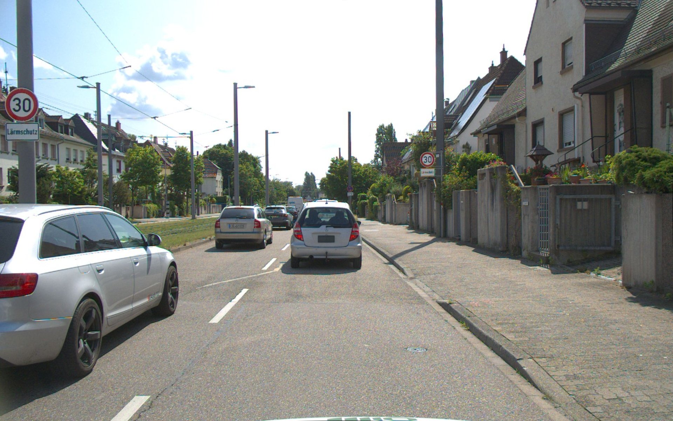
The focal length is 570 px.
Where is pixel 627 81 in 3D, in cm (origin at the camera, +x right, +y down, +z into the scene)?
(875, -365, 1732)

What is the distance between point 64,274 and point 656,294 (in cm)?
787

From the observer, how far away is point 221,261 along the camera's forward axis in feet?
49.4

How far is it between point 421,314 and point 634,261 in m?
3.93

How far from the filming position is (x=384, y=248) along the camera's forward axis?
18372mm

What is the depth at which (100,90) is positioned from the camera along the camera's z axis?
118 feet

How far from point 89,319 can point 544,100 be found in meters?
22.9

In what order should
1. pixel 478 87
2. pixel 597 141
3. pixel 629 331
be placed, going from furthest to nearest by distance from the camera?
pixel 478 87
pixel 597 141
pixel 629 331

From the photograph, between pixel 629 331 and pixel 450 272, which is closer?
pixel 629 331

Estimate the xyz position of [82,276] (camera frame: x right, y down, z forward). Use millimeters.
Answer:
(-2264, 574, 4931)

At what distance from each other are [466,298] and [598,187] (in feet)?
18.4

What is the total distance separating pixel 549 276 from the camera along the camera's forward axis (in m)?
11.0

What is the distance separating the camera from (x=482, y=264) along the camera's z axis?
13438 millimetres

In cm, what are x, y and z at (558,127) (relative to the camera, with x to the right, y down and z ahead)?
(882, -307, 2304)

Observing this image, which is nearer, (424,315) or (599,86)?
(424,315)

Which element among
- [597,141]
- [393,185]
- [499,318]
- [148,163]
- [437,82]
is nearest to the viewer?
[499,318]

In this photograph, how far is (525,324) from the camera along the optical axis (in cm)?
681

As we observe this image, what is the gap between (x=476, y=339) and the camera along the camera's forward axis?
6.50 meters

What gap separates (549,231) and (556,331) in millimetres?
7345

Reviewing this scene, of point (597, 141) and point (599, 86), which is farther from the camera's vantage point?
point (597, 141)

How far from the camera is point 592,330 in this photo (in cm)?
634

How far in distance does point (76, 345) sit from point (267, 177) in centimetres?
5517

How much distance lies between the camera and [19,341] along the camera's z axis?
405cm
